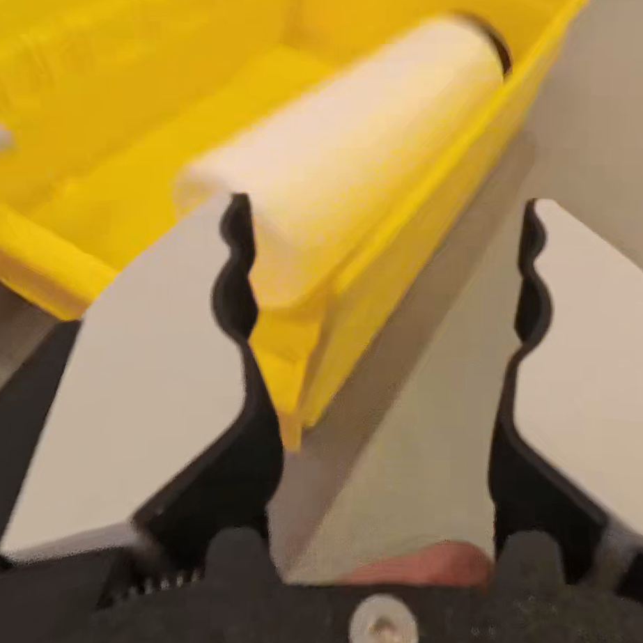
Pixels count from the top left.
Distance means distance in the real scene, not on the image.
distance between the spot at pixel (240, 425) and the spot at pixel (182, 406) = 0.9 centimetres.
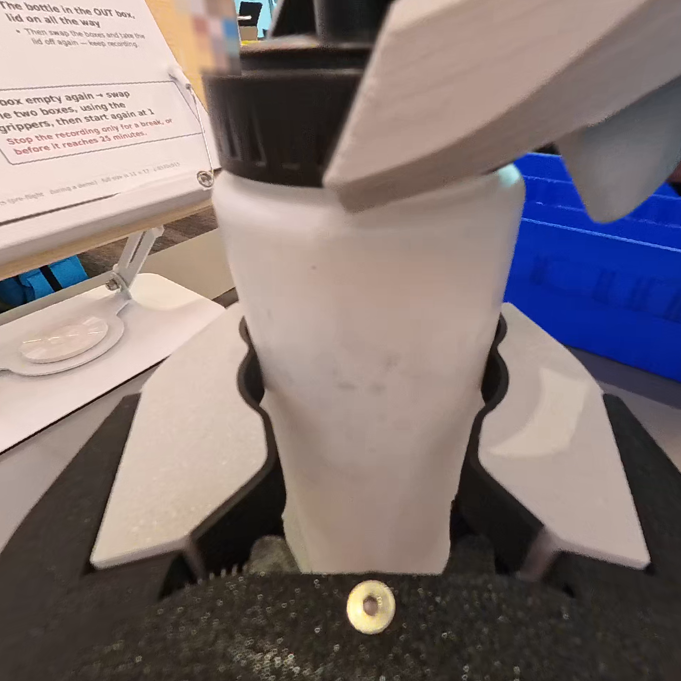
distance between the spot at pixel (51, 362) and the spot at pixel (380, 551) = 32.3 centimetres.
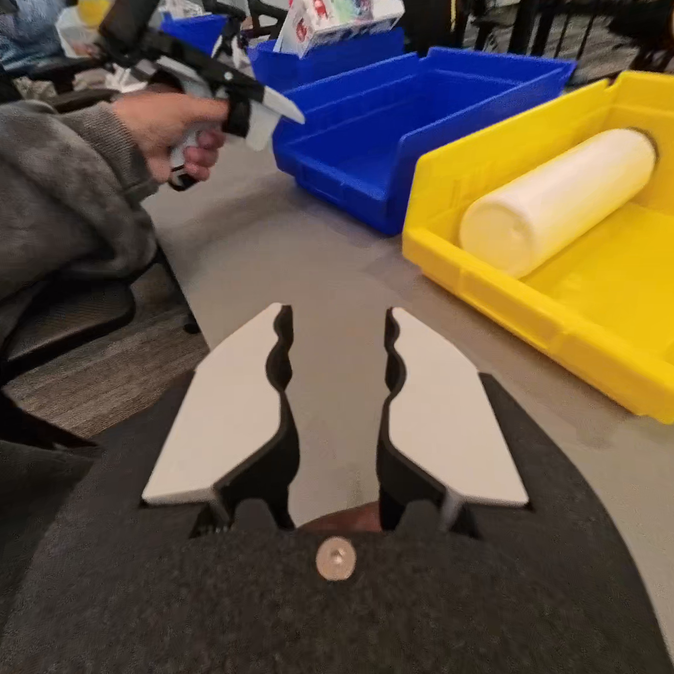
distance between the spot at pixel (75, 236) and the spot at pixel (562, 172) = 39.8 centimetres.
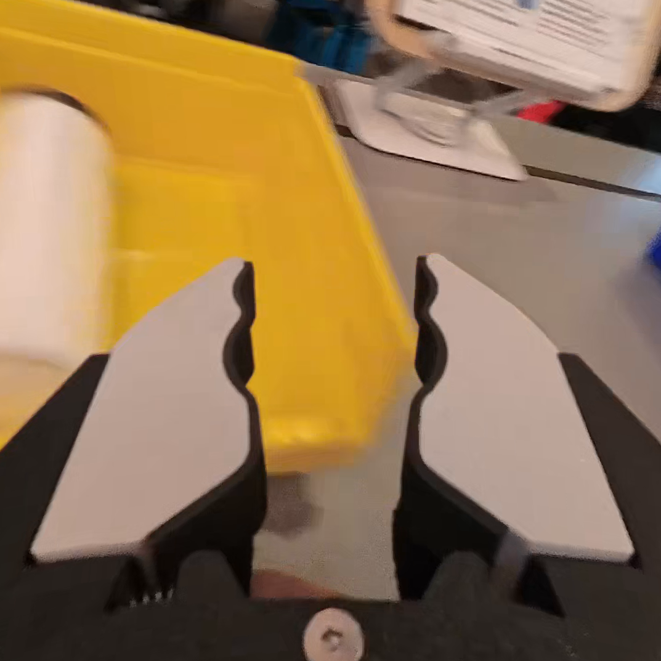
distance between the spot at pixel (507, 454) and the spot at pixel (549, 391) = 1.7 centimetres.
